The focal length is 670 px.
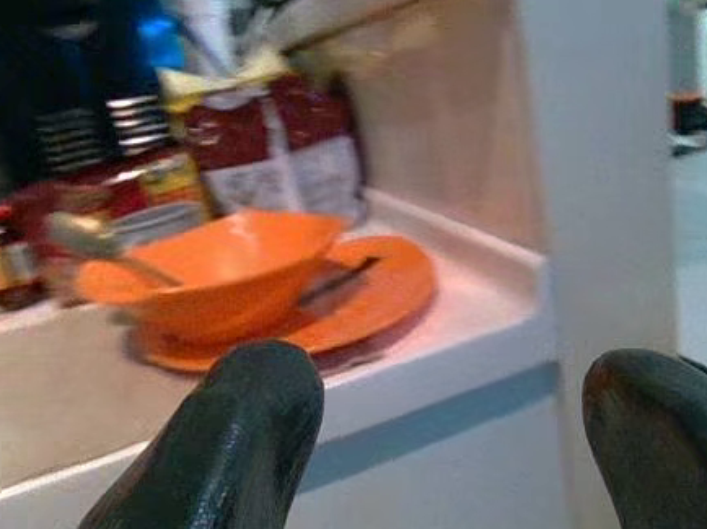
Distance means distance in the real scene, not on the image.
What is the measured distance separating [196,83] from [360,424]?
1.896 ft

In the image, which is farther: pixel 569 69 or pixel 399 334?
pixel 399 334

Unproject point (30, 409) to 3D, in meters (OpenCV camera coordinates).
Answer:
(-0.218, 0.098, 0.456)

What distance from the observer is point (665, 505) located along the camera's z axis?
0.08 metres

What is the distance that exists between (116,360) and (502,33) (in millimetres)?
357

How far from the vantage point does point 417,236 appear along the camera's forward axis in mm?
604

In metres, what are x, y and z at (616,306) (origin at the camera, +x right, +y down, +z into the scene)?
(0.172, 0.028, 0.421)

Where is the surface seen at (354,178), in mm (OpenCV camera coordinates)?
(2, -91, 717)

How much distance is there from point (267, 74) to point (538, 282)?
1.832 ft

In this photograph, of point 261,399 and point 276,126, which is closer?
point 261,399

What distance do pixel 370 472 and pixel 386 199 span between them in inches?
13.25

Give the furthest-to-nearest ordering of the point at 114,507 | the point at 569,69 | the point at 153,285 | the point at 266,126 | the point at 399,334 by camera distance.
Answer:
the point at 266,126, the point at 153,285, the point at 399,334, the point at 569,69, the point at 114,507

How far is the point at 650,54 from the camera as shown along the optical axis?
0.38 metres

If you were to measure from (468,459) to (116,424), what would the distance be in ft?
0.74

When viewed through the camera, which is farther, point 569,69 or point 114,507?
point 569,69

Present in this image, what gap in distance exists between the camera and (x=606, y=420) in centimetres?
9.5

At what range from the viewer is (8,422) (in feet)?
1.45

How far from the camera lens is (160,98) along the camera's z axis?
2.857ft

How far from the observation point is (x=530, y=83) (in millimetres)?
369

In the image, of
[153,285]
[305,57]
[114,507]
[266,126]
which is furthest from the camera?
[305,57]

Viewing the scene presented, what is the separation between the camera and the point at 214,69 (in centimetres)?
89.5

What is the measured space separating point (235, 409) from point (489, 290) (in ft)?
1.31

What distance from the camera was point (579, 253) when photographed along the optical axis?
40.3cm
